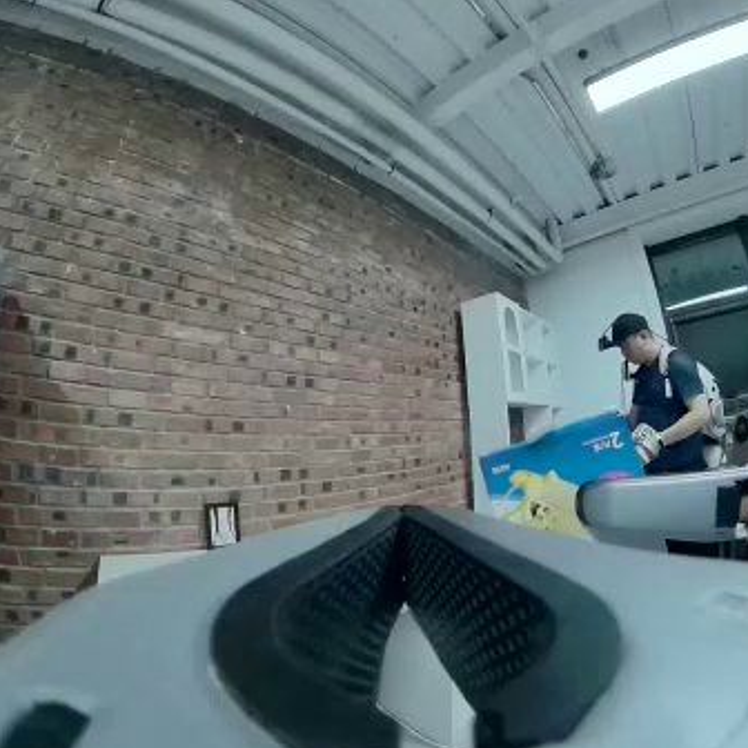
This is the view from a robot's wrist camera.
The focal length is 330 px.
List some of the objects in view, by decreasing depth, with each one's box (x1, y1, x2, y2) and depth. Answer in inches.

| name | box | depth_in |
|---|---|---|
| white shelf | [461, 294, 559, 510] | 77.0 |
| blue box | [481, 412, 643, 539] | 6.7 |
| yellow plush toy | [503, 470, 592, 539] | 6.5 |

